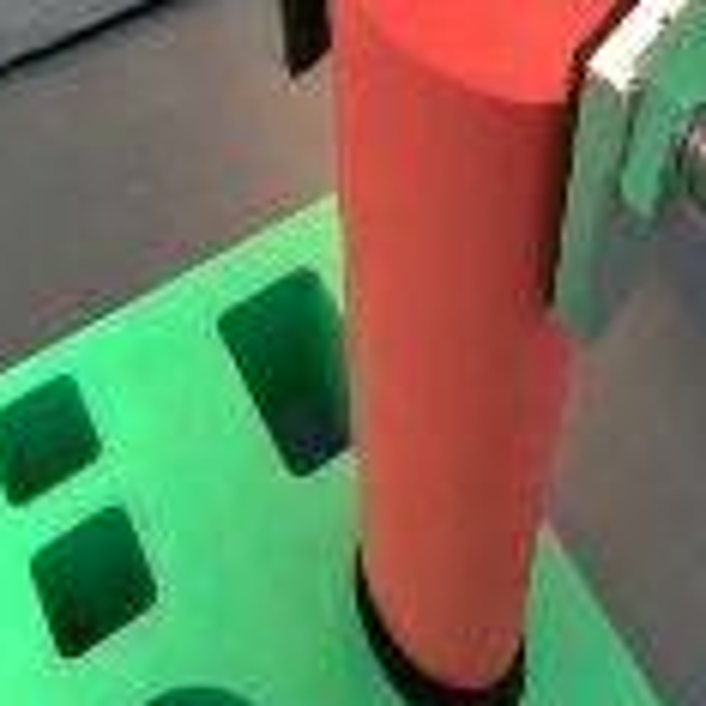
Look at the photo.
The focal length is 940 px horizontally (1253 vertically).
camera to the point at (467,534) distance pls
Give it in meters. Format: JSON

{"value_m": 0.178}

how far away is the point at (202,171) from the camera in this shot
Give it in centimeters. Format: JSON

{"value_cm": 38.7}

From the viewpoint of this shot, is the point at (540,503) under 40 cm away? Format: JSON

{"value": true}

